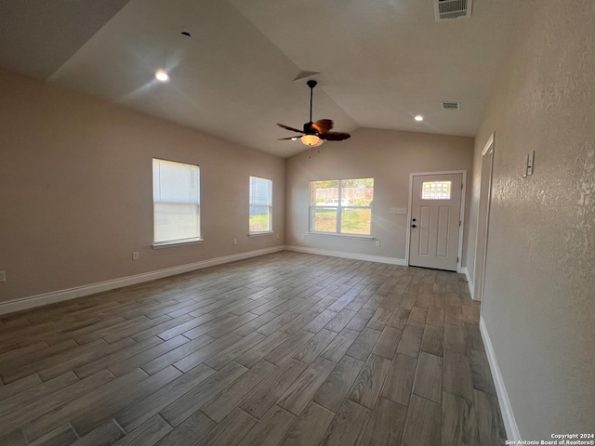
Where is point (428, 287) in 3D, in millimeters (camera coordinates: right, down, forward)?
(2091, 1034, 3959)

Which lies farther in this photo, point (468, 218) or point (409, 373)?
point (468, 218)

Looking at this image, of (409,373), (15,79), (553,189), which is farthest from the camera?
(15,79)

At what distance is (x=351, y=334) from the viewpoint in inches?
96.8

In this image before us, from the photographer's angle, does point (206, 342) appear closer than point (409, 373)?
No

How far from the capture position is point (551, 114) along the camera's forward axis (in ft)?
3.82

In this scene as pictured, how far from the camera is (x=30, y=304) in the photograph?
9.67 ft

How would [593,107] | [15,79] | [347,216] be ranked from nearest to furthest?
1. [593,107]
2. [15,79]
3. [347,216]

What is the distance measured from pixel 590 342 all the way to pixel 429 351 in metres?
1.67

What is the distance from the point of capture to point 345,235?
6.14 m

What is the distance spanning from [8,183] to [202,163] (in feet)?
8.38

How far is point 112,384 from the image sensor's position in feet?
5.72

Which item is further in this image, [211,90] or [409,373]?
[211,90]

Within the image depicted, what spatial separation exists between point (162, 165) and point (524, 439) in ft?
16.4

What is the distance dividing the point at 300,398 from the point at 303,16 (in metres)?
3.12

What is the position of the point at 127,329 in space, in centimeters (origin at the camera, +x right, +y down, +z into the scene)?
(-172, 108, 250)

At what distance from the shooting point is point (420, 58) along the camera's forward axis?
2459mm

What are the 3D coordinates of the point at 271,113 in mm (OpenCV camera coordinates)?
(-477, -1969, 4457)

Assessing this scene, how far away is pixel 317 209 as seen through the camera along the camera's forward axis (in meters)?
6.64

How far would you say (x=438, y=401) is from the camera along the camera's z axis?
163 centimetres

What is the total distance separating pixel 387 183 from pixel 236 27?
415 centimetres

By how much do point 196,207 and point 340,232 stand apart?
3422mm

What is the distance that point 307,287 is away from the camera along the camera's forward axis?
389 cm
